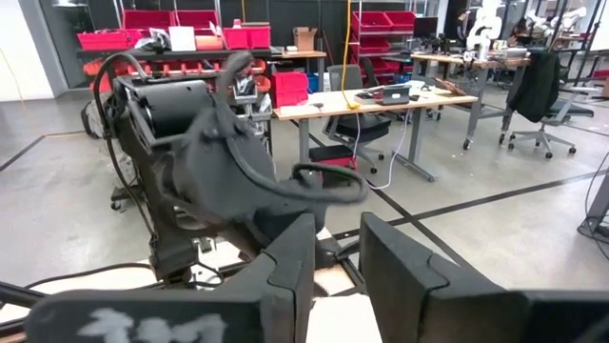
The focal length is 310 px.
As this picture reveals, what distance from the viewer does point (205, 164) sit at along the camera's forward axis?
0.206m

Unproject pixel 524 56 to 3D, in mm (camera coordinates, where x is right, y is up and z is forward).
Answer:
(2470, 1312, 3422)

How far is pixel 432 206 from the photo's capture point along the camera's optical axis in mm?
2554

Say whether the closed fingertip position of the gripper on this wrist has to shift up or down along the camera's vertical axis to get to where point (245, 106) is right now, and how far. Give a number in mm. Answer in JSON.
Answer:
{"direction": "up", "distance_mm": 475}

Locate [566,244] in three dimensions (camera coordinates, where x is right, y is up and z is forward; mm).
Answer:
(1805, -492, 2099)

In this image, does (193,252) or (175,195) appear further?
(193,252)

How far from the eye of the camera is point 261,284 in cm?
5.9

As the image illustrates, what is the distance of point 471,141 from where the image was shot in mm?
3829

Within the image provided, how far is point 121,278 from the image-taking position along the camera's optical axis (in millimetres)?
700

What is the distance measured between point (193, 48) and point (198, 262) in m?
1.645

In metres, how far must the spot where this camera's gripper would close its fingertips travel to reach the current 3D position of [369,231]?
0.021

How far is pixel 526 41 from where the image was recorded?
4901 mm

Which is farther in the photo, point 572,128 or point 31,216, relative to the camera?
point 572,128

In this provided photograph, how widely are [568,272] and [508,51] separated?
8.658ft

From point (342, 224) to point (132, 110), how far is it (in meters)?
2.171

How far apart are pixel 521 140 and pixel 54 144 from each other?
5.940 metres

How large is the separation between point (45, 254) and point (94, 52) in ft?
4.630

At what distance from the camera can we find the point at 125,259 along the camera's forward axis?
1.994 metres

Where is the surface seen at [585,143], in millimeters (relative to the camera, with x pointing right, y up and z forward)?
(3413, 363, 3700)

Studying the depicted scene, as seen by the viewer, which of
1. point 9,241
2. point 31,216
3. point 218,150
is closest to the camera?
point 218,150

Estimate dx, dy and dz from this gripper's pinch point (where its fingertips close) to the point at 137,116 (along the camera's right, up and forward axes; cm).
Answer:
(-15.3, 6.6, 14.9)

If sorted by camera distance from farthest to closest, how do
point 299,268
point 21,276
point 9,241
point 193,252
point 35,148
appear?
point 35,148
point 9,241
point 21,276
point 193,252
point 299,268

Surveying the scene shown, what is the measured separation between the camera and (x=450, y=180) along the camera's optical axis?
2.961m

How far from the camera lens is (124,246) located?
2.111 m

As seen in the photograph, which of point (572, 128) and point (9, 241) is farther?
point (572, 128)

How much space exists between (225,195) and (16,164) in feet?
14.732

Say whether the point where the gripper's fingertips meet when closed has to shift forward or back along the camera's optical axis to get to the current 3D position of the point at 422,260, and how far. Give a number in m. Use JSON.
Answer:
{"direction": "back", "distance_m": 0.040}
